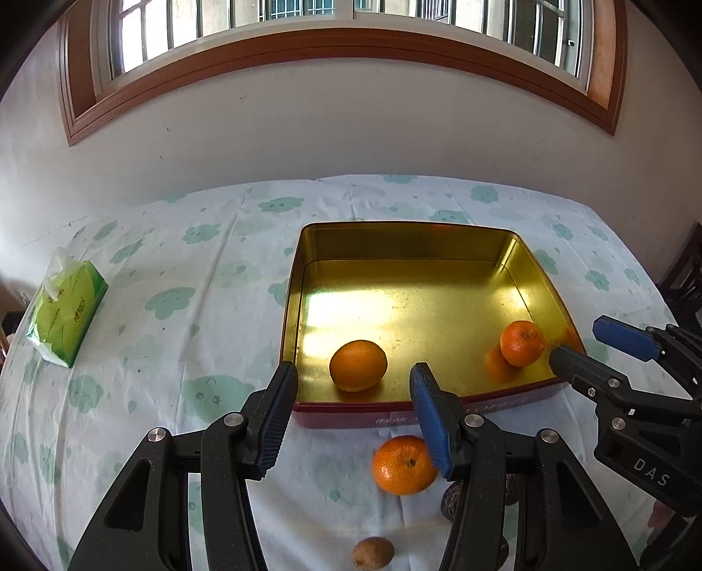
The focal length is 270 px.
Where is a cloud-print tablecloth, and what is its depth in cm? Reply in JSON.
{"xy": [176, 286], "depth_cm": 26.5}
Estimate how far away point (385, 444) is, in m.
0.150
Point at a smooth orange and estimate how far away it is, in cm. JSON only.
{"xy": [359, 365], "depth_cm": 17.9}
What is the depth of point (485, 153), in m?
0.509
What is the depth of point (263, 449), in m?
0.068
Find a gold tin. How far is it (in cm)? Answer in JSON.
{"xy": [421, 246], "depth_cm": 27.4}
